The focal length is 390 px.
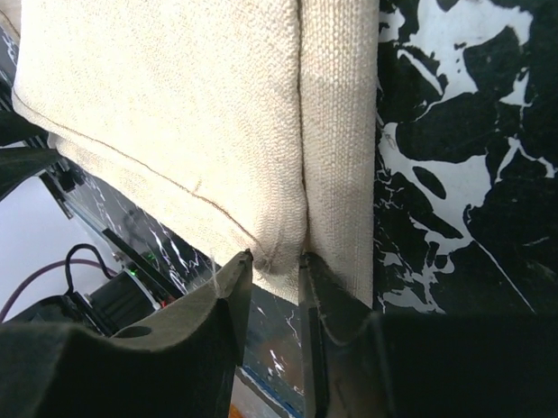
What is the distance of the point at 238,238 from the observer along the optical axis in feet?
0.534

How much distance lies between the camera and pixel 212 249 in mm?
185

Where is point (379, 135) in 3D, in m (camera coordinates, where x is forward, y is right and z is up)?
(0.095, 0.024, 0.018)

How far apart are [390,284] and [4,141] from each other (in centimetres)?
24.6

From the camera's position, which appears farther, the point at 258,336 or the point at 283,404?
the point at 283,404

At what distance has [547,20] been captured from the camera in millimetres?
57

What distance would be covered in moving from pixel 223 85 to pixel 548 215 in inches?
3.49

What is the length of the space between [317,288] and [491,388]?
2.83 inches

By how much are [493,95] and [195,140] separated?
105mm

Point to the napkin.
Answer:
[180,111]

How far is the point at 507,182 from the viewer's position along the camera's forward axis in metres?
0.077

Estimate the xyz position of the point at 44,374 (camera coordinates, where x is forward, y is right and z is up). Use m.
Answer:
(0.032, -0.019, -0.013)

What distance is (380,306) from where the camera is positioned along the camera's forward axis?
0.138 m

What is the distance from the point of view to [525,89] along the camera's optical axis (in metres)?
0.065

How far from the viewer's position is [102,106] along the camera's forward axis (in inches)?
7.20

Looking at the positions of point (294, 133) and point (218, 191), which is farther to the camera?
point (218, 191)

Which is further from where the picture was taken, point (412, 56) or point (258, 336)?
point (258, 336)

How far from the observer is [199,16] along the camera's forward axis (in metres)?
0.106
